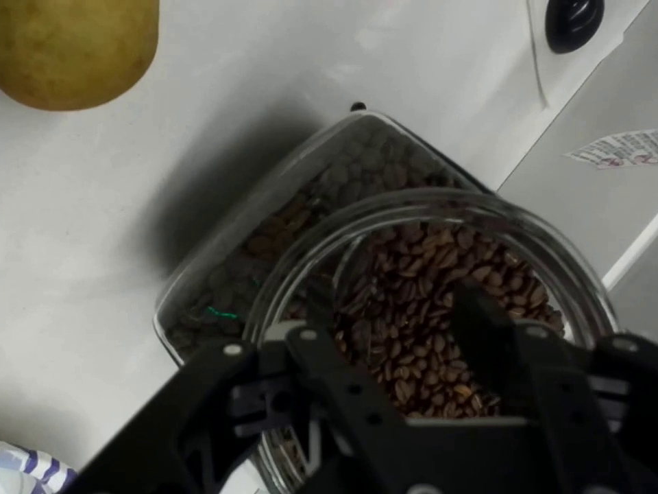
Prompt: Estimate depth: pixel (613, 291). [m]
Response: 0.328

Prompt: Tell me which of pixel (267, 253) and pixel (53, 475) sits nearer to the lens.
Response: pixel (267, 253)

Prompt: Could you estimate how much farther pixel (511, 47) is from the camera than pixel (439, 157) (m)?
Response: 0.146

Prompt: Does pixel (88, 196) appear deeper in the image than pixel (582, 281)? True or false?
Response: true

